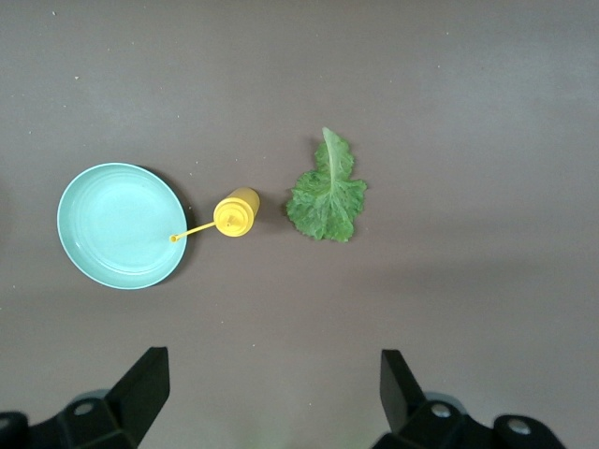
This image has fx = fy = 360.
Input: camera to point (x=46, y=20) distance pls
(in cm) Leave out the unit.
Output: 51.3
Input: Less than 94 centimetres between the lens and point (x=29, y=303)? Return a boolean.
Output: True
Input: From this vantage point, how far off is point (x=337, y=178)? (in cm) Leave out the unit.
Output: 53.8
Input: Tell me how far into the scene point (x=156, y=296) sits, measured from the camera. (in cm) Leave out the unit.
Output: 60.0
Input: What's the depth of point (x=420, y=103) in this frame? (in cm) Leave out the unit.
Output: 53.7
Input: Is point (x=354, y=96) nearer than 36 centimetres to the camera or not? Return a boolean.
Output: False
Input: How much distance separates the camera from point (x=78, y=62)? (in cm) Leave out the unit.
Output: 52.4
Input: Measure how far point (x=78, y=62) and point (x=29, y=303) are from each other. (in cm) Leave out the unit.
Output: 40.0
